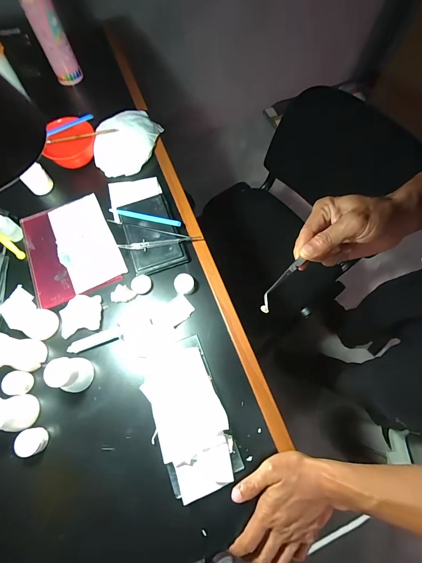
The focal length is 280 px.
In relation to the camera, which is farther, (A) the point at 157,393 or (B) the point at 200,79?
(B) the point at 200,79

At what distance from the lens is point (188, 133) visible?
5.744 ft

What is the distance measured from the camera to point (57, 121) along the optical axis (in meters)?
0.56

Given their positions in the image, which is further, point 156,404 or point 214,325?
point 214,325

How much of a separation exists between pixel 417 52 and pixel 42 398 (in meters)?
2.05

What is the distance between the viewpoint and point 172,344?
44.9 cm

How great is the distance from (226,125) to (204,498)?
1979mm

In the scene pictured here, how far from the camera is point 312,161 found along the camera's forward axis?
2.917 feet

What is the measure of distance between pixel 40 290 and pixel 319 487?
511 millimetres

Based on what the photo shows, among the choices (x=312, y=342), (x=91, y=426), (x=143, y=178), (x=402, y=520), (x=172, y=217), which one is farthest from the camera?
(x=312, y=342)

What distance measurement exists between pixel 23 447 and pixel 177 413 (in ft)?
0.70

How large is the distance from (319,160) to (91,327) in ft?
2.74

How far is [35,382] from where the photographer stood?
1.460 ft

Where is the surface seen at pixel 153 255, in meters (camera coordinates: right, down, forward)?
(-0.102, -0.045, 0.489)

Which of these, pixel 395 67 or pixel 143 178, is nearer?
pixel 143 178

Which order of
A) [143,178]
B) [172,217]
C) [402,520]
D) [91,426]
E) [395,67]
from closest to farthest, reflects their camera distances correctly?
1. [402,520]
2. [91,426]
3. [172,217]
4. [143,178]
5. [395,67]

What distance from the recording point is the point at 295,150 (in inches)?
34.05

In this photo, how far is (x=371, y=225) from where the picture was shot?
28.8 centimetres

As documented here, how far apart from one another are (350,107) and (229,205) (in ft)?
1.59

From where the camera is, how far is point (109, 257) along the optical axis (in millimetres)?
501

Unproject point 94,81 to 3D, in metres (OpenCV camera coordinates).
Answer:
(-0.327, -0.559, 0.768)

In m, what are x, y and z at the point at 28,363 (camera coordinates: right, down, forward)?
(-0.286, 0.128, 0.430)

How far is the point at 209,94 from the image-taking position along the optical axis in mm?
1643
